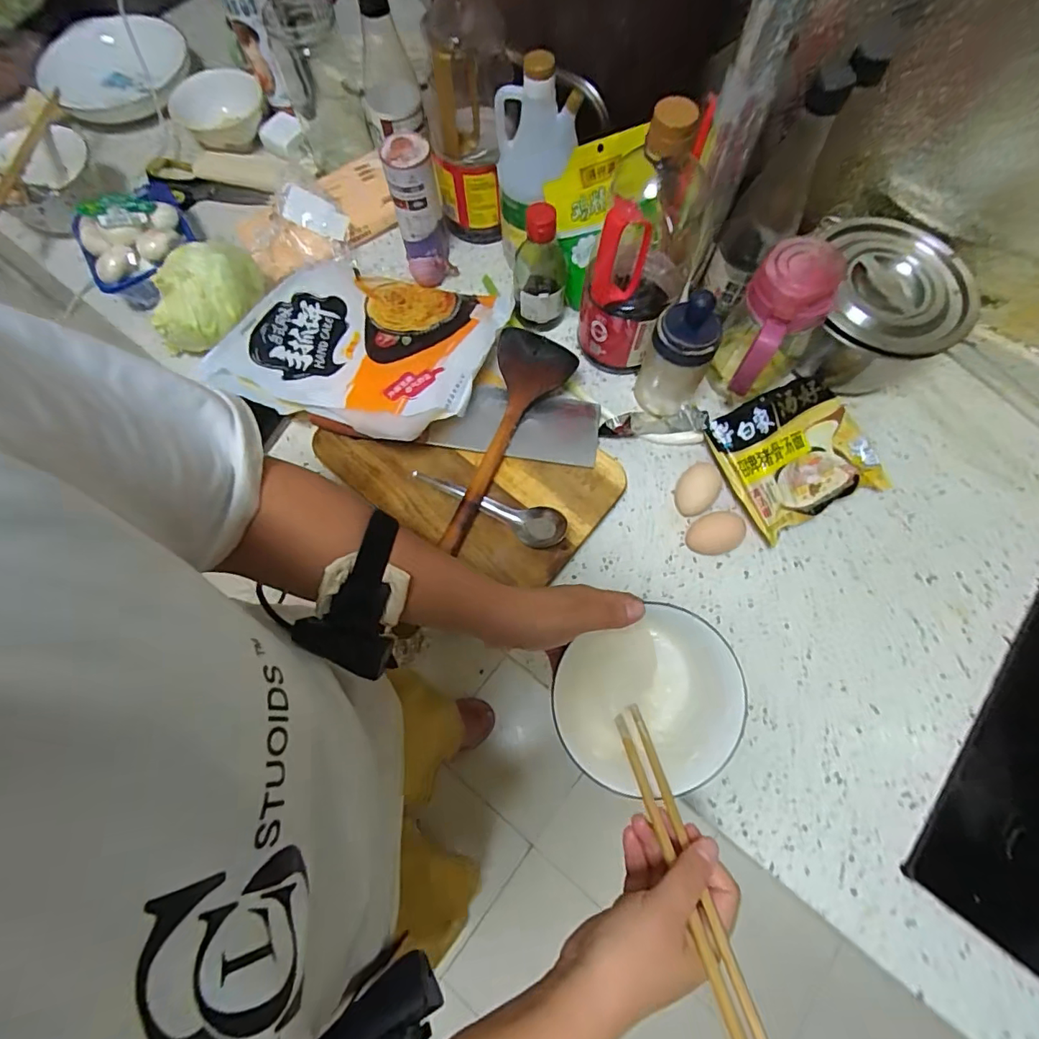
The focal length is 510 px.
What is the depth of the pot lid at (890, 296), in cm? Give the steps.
Endpoints: (828, 313), (979, 313)
Real size ≈ 15.4 cm
Apparent size = 979 − 828 = 151 px
Depth = focal length × real size / apparent size = 510 × 15.4 / 151 = 52.0 cm
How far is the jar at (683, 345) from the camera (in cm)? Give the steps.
Endpoints: (708, 290), (651, 415)
Real size ≈ 14.0 cm
Apparent size = √((708 − 651)² + (415 − 290)²) = 137 px
Depth = focal length × real size / apparent size = 510 × 14.0 / 137 = 52.1 cm
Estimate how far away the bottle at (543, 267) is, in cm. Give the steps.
Endpoints: (540, 201), (539, 331)
Real size ≈ 14.4 cm
Apparent size = √((540 − 539)² + (331 − 201)²) = 130 px
Depth = focal length × real size / apparent size = 510 × 14.4 / 130 = 56.5 cm
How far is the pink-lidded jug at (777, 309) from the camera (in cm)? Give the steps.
Endpoints: (825, 240), (726, 399)
Real size ≈ 19.1 cm
Apparent size = √((825 − 726)² + (399 − 240)²) = 187 px
Depth = focal length × real size / apparent size = 510 × 19.1 / 187 = 52.1 cm
